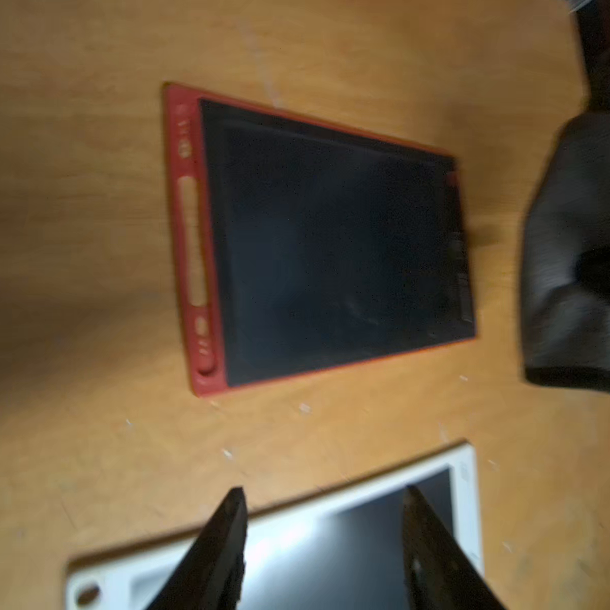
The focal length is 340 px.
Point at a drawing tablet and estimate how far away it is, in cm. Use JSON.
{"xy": [320, 252], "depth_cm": 20.6}
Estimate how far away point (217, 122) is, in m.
0.180
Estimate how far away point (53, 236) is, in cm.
14.1
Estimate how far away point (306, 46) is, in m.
0.218
